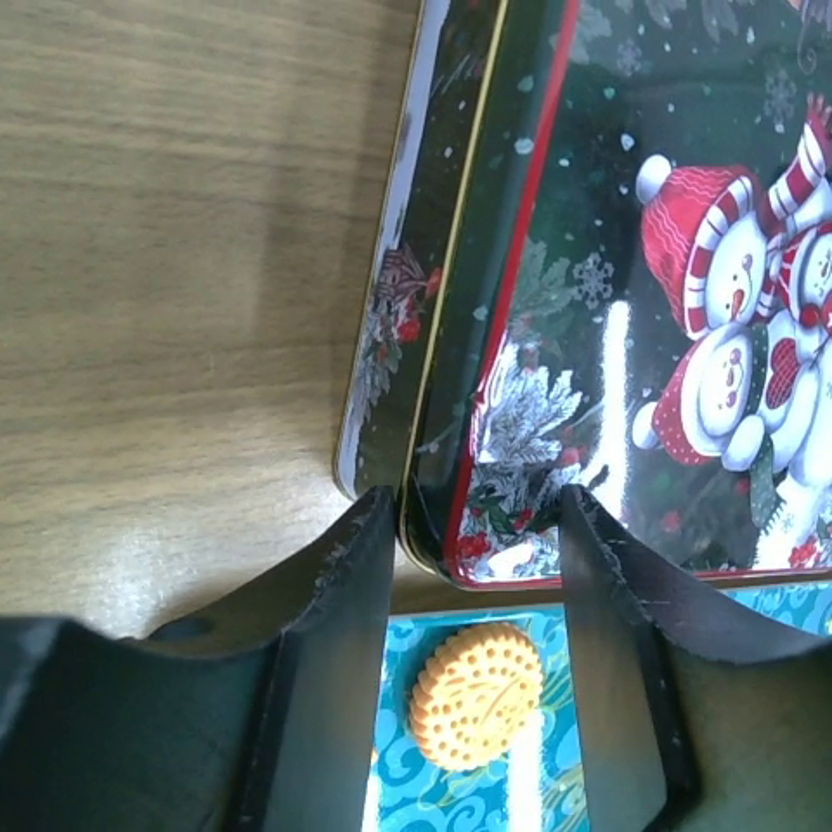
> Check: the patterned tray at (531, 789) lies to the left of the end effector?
no
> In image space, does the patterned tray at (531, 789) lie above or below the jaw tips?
below
